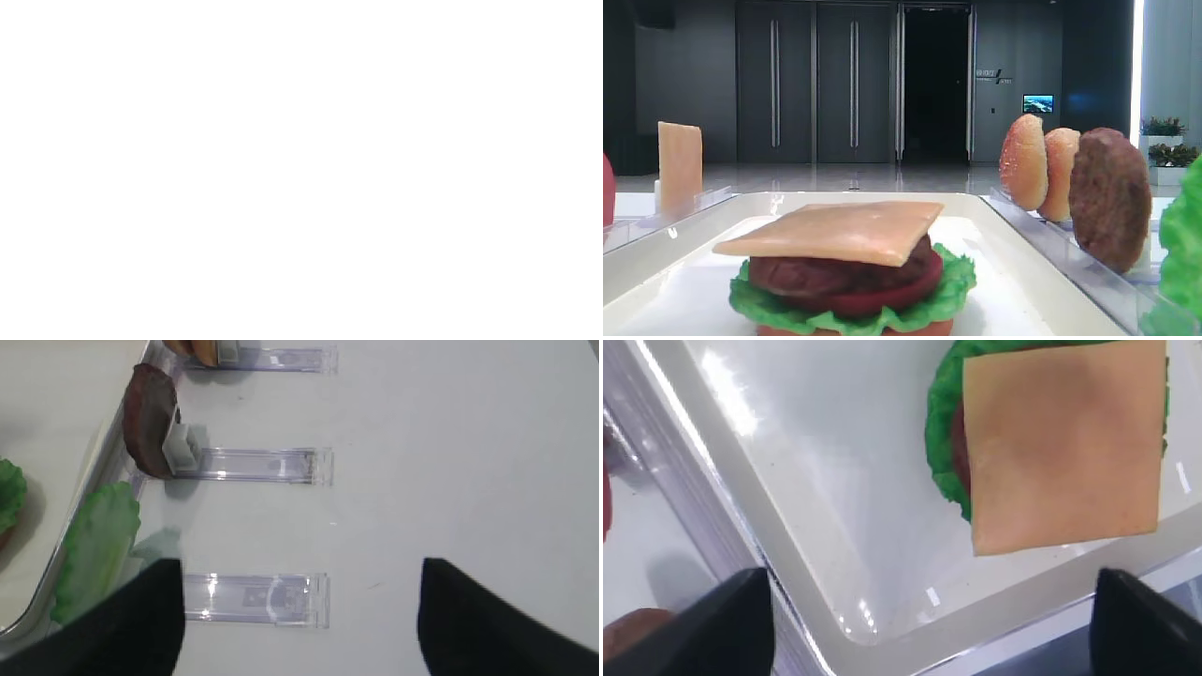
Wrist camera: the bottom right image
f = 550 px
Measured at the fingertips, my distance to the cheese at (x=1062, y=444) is 5 in.
